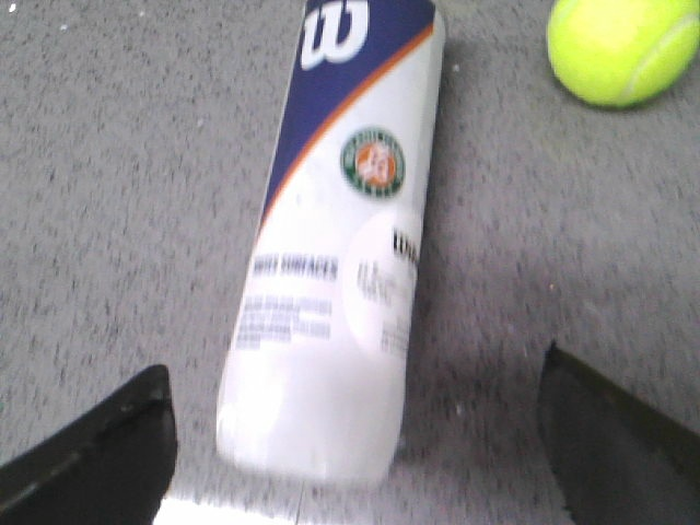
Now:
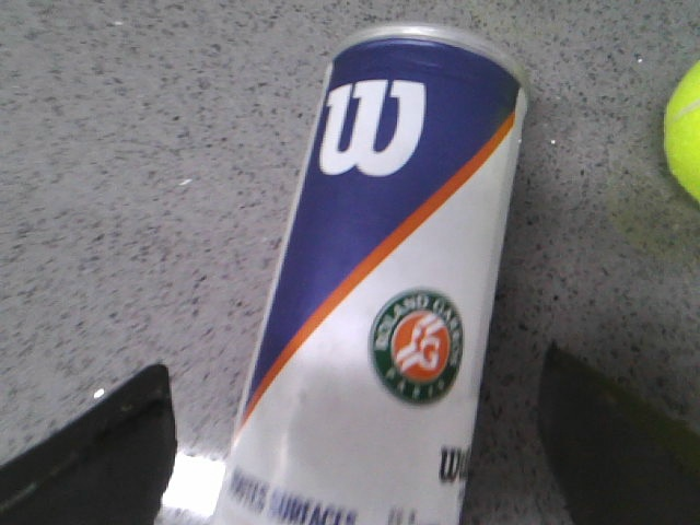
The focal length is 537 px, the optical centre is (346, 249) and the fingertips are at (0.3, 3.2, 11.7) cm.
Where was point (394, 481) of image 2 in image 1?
[362, 246]
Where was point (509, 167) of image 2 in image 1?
[432, 63]
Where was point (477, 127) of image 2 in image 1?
[406, 30]
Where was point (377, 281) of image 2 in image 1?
[343, 123]
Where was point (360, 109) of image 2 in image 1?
[325, 24]
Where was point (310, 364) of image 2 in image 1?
[301, 178]
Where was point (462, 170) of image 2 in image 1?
[397, 56]
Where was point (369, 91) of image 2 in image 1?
[330, 12]
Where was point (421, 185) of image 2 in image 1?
[369, 64]
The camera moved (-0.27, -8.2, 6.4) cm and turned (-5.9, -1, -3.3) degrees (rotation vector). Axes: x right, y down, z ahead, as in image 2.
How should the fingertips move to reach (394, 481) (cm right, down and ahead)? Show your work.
In image 1: (362, 246)
Lens distortion: small
Without the rotation = (362, 246) rotated by (5.9, 1, 3.3) degrees = (373, 192)
Parallax in y = 192 − 481 = -289 px
Pixels from centre = 192 − 249 = -57 px
Depth = (focal length × move down − pixels from centre × move ahead) ÷ parallax = (537 × (-8.2) − (-57) × 6.4) ÷ (-289) = (-4403.4 − (-364.8)) ÷ (-289) = -4038.6 ÷ (-289) = 14.0 cm
Right of the camera = (x − centre x) × depth ÷ focal length = (394 − 346) × 14.0 ÷ 537 = 1.3 cm
Down from the camera = (y − centre y) × depth ÷ focal length = (481 − 249) × 14.0 ÷ 537 = 6.0 cm
Offset = (right, down, depth) − fingertips = (1.3, 6.0, 14.0) − (0.3, 3.2, 11.7) = (1.0, 2.8, 2.3) cm
Between the fingers? no
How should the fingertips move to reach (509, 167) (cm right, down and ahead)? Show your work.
In image 1: (432, 63)
Lens distortion: small
Without the rotation = (432, 63) rotated by (5.9, 1, 3.3) degrees = (458, 4)
Parallax in y = 4 − 167 = -163 px
Pixels from centre = 4 − 249 = -245 px
Depth = (focal length × move down − pixels from centre × move ahead) ÷ parallax = (537 × (-8.2) − (-245) × 6.4) ÷ (-163) = (-4403.4 − (-1568)) ÷ (-163) = -2835.4 ÷ (-163) = 17.4 cm
Right of the camera = (x − centre x) × depth ÷ focal length = (509 − 346) × 17.4 ÷ 537 = 5.3 cm
Down from the camera = (y − centre y) × depth ÷ focal length = (167 − 249) × 17.4 ÷ 537 = -2.7 cm
Offset = (right, down, depth) − fingertips = (5.3, -2.7, 17.4) − (0.3, 3.2, 11.7) = (5.0, -5.9, 5.7) cm
Between the fingers? no
